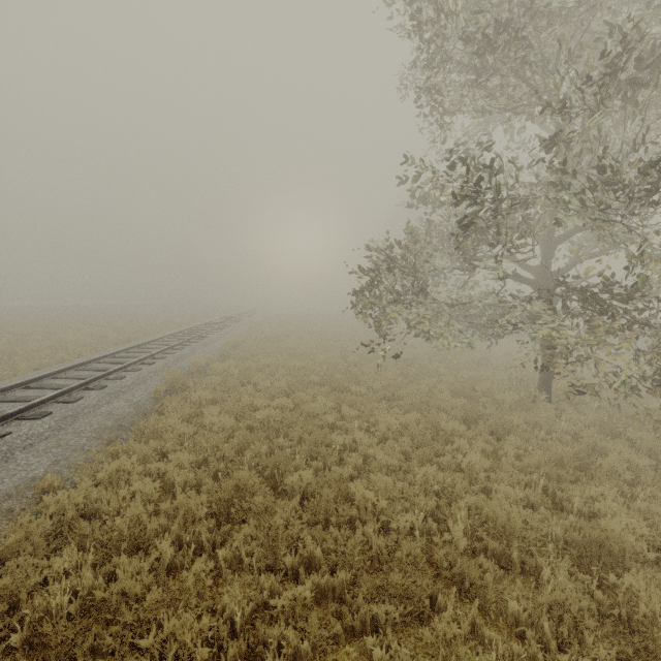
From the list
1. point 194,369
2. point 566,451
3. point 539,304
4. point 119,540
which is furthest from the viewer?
point 194,369

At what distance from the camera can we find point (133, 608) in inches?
135

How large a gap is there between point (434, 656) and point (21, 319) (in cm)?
3360

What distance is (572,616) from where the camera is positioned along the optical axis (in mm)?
3621

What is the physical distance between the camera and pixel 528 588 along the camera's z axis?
4270 millimetres

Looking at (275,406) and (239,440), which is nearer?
(239,440)

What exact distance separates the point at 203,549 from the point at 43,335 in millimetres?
20704

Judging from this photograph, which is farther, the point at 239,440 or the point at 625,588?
the point at 239,440

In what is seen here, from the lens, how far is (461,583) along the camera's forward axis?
4.18 m

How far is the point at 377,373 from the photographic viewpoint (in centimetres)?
1435

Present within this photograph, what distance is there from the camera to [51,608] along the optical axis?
3520 mm

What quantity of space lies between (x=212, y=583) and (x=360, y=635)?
76.1 inches

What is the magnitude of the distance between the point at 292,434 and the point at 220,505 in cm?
283

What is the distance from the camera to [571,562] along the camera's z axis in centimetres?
481

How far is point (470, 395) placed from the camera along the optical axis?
12234 mm

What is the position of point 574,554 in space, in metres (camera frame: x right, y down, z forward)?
(3.37, 3.08, 4.55)

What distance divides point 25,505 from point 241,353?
481 inches

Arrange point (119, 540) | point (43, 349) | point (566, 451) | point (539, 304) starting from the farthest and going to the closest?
point (43, 349) > point (539, 304) > point (566, 451) > point (119, 540)

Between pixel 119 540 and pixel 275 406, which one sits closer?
pixel 119 540

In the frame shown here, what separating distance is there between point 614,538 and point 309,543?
422 centimetres

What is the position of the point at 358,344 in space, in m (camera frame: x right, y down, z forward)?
(1.85, 0.91, 21.52)

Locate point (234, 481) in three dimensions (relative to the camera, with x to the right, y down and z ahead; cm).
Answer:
(-152, 241, 527)
